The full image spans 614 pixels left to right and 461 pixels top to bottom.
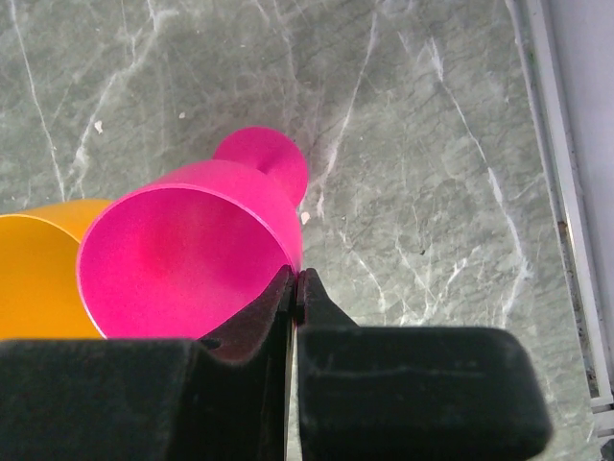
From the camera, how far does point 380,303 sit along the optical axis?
342mm

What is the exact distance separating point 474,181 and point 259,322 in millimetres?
267

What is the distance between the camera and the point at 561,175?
29.9 cm

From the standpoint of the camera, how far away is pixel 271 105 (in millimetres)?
305

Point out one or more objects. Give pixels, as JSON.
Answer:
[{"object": "pink wine glass", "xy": [192, 249]}, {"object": "orange glass", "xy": [38, 270]}]

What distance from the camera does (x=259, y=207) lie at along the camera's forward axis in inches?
5.32

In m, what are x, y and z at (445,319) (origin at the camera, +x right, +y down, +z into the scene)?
(0.119, 0.083, 0.340)

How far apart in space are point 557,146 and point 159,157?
0.327 m

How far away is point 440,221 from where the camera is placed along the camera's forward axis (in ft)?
1.040

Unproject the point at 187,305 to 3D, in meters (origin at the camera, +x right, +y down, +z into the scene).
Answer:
(-0.061, 0.038, 0.182)

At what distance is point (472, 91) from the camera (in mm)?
289

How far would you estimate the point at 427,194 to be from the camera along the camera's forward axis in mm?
312

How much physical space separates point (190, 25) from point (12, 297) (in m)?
0.227

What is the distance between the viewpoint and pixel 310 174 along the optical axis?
0.317 meters

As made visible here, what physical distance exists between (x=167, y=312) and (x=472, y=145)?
253 millimetres

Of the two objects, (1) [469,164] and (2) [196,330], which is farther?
(1) [469,164]

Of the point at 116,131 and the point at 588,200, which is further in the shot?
the point at 116,131
